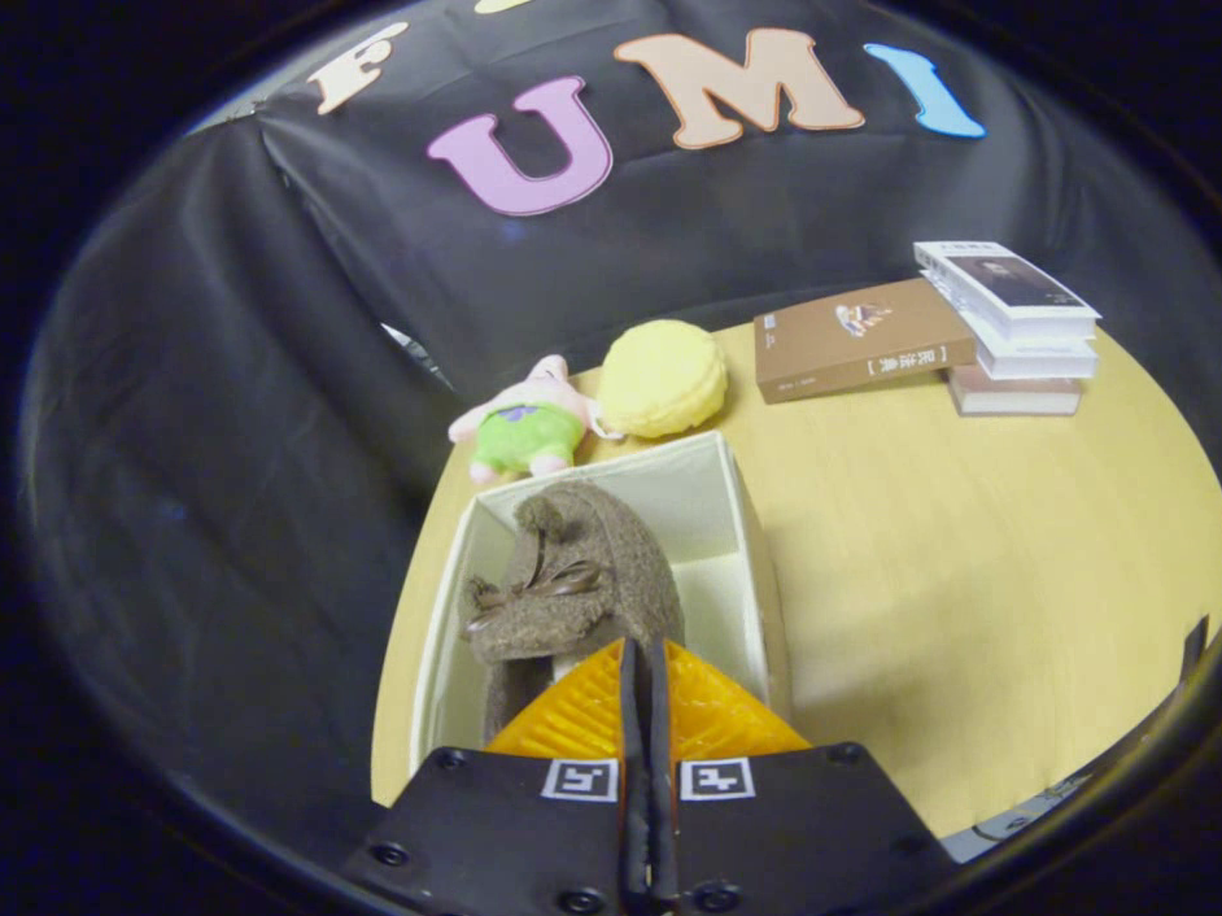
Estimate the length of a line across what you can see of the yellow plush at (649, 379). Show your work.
Actual size ≈ 14.7 cm
Edges: (600, 385), (725, 371)
Size in pixels = √((725 − 600)² + (385 − 371)²) = 126 px
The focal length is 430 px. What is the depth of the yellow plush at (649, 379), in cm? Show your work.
Depth = focal length × actual size ÷ size in pixels = 430 × 14.7 ÷ 126 = 50.2 cm
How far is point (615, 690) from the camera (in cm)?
10.9
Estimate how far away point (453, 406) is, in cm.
89.5
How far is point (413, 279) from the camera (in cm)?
68.6
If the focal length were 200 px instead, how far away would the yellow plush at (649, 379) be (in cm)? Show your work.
Depth = focal length × actual size ÷ size in pixels = 200 × 14.7 ÷ 126 = 23.3 cm
